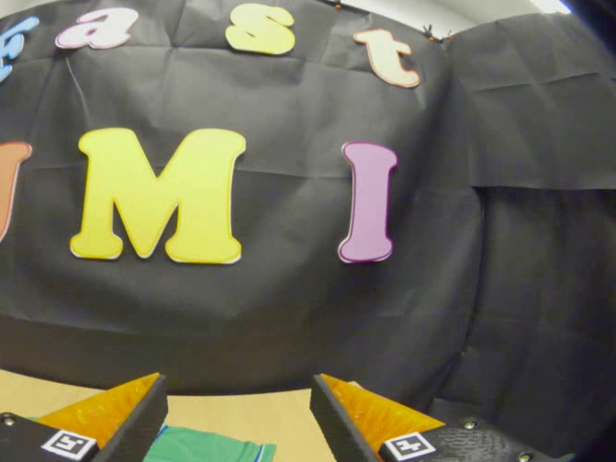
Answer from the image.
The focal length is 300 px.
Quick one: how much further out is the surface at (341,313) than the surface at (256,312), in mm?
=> 91
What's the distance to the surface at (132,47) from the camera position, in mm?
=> 509
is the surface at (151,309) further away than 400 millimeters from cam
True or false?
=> true
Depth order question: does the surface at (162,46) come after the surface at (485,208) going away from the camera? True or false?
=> false
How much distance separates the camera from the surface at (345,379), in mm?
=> 705
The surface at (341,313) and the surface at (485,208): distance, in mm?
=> 596
